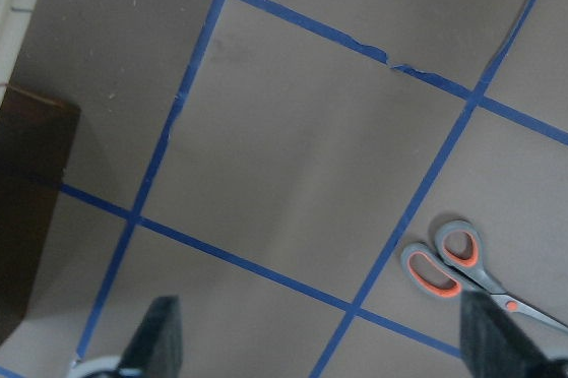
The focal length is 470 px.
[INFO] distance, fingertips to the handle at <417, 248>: 32 centimeters
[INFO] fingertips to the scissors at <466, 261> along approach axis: 28 centimeters
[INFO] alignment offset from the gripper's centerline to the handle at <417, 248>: right: 11 centimeters, down: 8 centimeters
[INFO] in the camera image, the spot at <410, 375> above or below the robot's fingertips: below
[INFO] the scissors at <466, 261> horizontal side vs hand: right
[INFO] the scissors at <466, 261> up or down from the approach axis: down
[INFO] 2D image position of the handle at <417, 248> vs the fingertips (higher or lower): higher
